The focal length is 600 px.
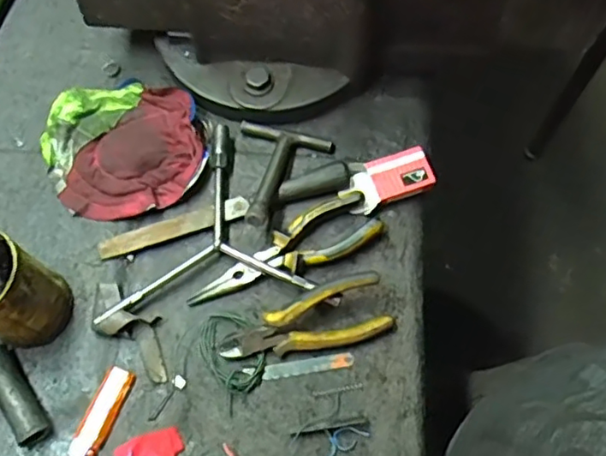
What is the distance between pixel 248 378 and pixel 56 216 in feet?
0.845

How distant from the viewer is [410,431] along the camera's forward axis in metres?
0.528

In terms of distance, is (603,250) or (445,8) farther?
(603,250)

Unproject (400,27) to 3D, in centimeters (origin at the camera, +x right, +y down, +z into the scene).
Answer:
(9.8, -20.2, 60.2)

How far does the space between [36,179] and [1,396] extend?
0.736 ft

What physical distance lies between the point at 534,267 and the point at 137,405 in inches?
44.68

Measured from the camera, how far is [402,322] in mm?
561

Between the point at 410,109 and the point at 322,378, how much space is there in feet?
0.988

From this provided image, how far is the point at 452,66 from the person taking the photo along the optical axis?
654 millimetres

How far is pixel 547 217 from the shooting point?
1427 millimetres

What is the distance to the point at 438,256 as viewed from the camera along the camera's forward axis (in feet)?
4.653

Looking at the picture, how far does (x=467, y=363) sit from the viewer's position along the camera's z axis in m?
1.326

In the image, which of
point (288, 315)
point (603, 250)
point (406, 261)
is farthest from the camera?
point (603, 250)

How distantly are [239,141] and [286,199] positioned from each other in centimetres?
9.2

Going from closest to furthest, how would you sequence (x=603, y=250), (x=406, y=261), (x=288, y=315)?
(x=288, y=315) < (x=406, y=261) < (x=603, y=250)

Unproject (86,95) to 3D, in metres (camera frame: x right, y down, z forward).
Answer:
(-0.231, -0.141, 0.636)

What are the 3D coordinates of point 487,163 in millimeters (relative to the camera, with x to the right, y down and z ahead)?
(433, -152, 1402)

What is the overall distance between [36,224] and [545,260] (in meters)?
1.184

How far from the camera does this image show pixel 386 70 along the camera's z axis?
0.669 metres

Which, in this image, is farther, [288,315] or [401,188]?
[401,188]

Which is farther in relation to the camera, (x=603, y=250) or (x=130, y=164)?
(x=603, y=250)

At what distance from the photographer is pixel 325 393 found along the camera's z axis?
0.545 m

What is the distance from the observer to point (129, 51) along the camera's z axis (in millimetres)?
689
